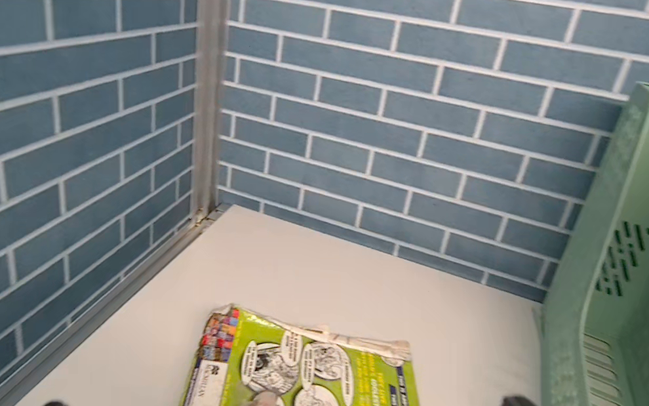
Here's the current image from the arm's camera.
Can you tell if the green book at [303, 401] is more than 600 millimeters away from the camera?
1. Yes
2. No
2. No
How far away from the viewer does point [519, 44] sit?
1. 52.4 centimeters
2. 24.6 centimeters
1. 52.4 centimeters
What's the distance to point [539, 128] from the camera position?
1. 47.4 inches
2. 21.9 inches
2. 21.9 inches
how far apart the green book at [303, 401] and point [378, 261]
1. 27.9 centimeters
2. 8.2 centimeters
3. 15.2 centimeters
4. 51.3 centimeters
1. 27.9 centimeters
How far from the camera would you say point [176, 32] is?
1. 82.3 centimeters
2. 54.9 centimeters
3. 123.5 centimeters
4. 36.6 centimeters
2. 54.9 centimeters
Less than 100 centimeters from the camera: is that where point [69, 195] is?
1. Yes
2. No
1. Yes
